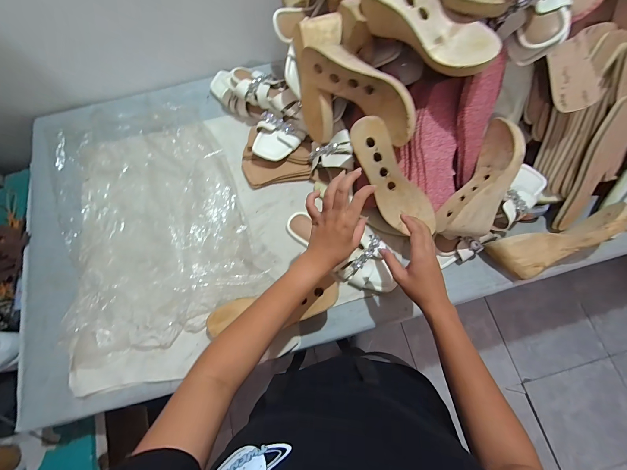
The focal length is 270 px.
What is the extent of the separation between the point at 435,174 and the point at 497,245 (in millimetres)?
171

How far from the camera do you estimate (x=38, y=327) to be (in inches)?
20.28

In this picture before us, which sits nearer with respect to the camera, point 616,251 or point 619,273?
point 616,251

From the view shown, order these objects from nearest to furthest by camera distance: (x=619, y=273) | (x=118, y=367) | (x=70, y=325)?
(x=70, y=325) → (x=118, y=367) → (x=619, y=273)

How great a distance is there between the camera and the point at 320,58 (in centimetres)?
44.4

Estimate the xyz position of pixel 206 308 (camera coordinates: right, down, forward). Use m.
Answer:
(-0.202, 0.139, 0.515)

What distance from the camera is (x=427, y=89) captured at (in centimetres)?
46.7

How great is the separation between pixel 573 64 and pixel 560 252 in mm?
308

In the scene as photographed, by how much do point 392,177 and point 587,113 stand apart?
0.326 meters

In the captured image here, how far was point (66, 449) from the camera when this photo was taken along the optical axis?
0.583m

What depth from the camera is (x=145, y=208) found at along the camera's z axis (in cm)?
58.8

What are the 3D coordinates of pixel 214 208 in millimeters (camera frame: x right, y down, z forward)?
(-211, -56, 582)

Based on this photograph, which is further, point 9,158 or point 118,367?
point 9,158

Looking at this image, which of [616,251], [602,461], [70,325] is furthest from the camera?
[602,461]

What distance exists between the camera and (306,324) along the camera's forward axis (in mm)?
511

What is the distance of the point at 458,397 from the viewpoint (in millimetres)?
338

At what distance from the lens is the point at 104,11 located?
2.700ft

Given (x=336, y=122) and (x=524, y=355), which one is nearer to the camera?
(x=336, y=122)

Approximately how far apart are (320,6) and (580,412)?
66.22 inches

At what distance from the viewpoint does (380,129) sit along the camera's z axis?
0.443m

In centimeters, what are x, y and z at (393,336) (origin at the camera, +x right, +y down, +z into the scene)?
(34.8, 44.4, 119.3)

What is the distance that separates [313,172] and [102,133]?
0.507 metres

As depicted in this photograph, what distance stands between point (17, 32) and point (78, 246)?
604 millimetres
